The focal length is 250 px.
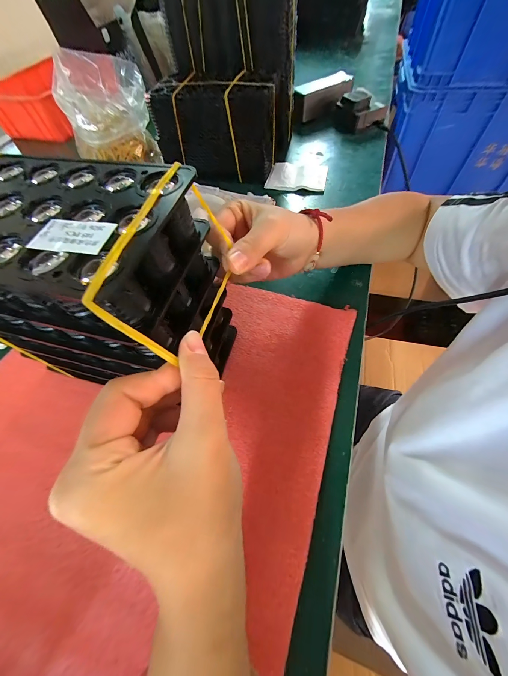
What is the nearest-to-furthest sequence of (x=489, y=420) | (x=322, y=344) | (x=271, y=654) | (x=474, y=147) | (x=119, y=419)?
1. (x=119, y=419)
2. (x=271, y=654)
3. (x=489, y=420)
4. (x=322, y=344)
5. (x=474, y=147)

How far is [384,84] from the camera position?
1.980 feet

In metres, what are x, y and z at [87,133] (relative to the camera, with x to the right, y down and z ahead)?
(-0.261, -0.322, 0.399)

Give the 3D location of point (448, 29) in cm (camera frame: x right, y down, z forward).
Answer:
(43.8, -69.9, 57.3)

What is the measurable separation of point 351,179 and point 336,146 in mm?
108

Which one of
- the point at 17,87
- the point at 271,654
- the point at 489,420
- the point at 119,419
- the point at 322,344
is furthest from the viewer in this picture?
the point at 17,87

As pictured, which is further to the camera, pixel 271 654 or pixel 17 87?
pixel 17 87

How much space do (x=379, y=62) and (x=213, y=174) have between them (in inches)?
23.49

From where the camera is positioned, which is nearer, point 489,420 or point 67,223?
point 67,223

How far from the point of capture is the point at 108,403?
109 mm

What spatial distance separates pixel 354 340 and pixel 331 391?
0.283ft

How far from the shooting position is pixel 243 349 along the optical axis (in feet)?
0.91

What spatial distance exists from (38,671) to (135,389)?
22.4 centimetres

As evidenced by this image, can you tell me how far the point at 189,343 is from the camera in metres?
0.13

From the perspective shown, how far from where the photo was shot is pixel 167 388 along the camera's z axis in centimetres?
12.6

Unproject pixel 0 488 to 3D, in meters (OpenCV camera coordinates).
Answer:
(-0.217, 0.129, 0.218)

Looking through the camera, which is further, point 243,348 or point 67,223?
point 243,348

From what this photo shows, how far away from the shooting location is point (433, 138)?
0.66 meters

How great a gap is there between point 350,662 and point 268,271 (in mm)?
825

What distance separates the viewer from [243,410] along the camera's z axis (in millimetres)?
243

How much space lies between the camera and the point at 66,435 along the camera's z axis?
245 mm

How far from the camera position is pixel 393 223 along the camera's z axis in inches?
11.68

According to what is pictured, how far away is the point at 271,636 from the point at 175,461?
14.9 cm
